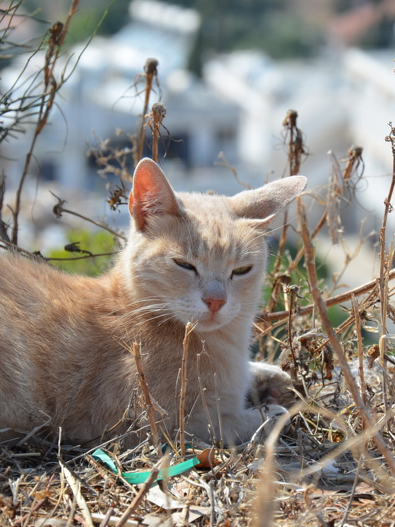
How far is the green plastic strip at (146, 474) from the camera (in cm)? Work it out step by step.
Edge pixels: (91, 453), (199, 463)
Real size ≈ 35.8 cm
Size in the image = sqrt((199 - 91)^2 + (463 - 453)^2) = 108 px
Focal length ≈ 720 px
Depth = focal length * real size / size in the image = 720 * 35.8 / 108 = 238.7 cm
